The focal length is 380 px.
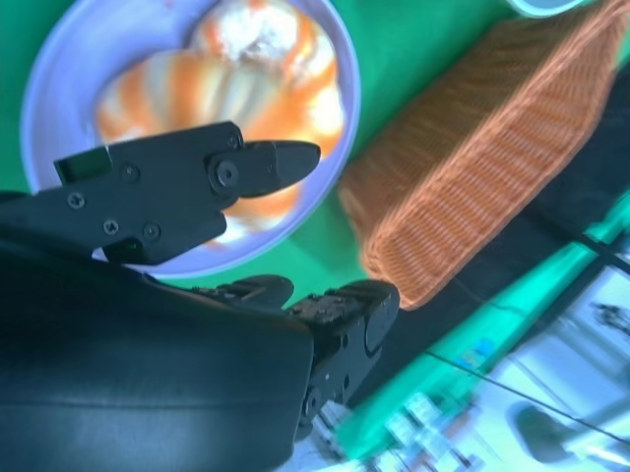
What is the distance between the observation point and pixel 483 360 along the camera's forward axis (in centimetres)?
98.5

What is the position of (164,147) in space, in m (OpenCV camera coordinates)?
(-0.039, -0.022, 0.095)

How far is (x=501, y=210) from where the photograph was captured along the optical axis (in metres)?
0.42

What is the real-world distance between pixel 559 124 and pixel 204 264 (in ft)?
1.32

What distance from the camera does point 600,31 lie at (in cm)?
32.5

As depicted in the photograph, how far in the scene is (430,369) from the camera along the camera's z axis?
2.653ft

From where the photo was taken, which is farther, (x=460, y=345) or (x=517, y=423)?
(x=517, y=423)

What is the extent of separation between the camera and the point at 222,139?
0.11 meters

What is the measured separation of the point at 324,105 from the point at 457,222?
26.1 cm

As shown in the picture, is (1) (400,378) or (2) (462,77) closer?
(2) (462,77)

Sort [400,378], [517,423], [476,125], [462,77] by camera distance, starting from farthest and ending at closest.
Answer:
[517,423]
[400,378]
[462,77]
[476,125]

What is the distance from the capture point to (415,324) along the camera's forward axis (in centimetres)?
83.8

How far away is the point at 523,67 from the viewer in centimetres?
29.0

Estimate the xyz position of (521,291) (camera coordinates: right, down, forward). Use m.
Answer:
(0.429, 0.120, 0.808)

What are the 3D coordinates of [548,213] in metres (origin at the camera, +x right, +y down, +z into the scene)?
(0.501, -0.046, 0.830)

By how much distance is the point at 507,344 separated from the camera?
105.5 centimetres

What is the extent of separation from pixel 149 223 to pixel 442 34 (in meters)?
0.31

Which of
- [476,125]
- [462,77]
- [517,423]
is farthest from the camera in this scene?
[517,423]

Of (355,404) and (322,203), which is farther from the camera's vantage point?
(355,404)

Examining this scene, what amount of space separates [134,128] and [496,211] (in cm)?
37.6

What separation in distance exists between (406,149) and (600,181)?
2.432ft

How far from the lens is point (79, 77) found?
0.17m

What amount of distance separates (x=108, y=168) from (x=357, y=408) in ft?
2.74
